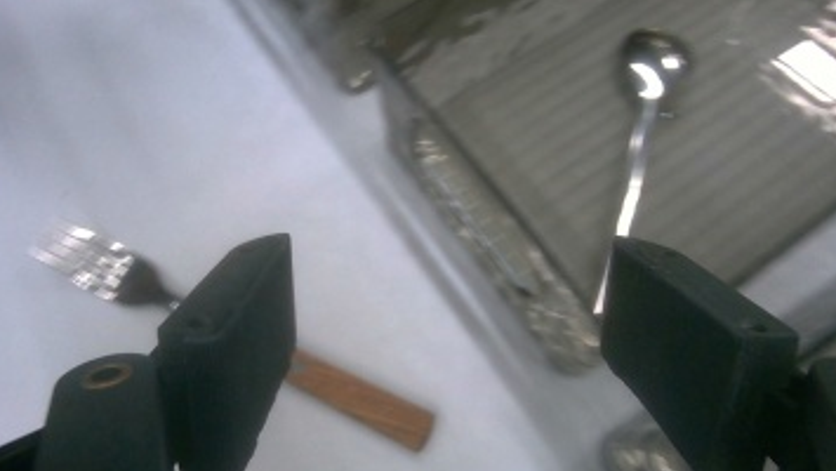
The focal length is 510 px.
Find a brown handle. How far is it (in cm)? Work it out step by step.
Pixel: (394, 415)
Edges: (351, 416), (368, 382)
Apparent span = sqrt((368 - 351)^2 + (416 - 382)^2) = 38 px
Real span ≈ 1.5 cm
Distance from the camera = focal length * real span / apparent span = 510 * 1.5 / 38 = 20.1 cm
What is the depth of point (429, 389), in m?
0.22
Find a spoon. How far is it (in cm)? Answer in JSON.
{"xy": [653, 50], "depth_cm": 27.4}
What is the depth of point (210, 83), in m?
0.29
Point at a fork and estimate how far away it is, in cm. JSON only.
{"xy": [93, 260], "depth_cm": 25.4}
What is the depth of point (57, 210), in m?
0.27
